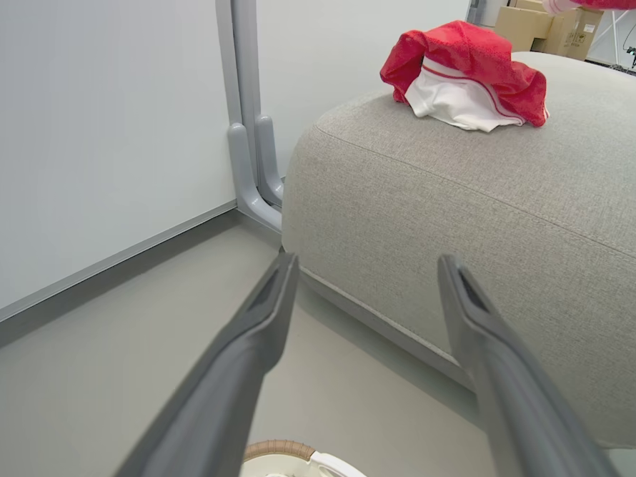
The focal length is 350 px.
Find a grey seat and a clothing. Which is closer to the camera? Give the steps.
Grey seat: at (575, 206), depth ≈ 33.5 cm
Clothing: at (480, 90), depth ≈ 41.4 cm
Compare the depths: 33.5 < 41.4
Answer: grey seat
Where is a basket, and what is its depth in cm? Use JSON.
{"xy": [274, 456], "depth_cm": 32.7}
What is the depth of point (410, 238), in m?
0.398
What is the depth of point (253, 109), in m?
0.670
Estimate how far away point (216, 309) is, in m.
0.614
